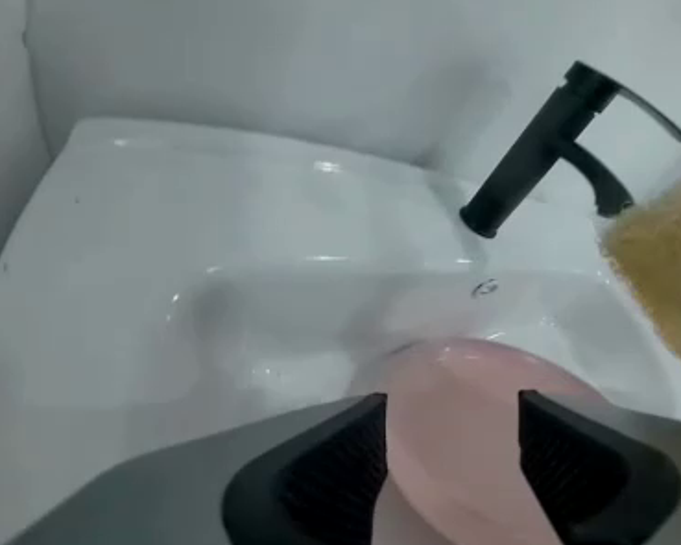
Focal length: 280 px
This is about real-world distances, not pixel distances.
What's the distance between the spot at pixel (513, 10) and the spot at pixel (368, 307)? Approx. 11.4 inches
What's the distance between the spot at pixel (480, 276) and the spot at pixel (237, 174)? Approx. 8.9 inches
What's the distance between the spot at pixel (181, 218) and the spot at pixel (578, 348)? Approx. 20.2 inches
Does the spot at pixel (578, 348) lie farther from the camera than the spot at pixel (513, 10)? Yes
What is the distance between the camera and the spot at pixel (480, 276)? Approx. 9.6 inches
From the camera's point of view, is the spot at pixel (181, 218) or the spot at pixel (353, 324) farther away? The spot at pixel (353, 324)
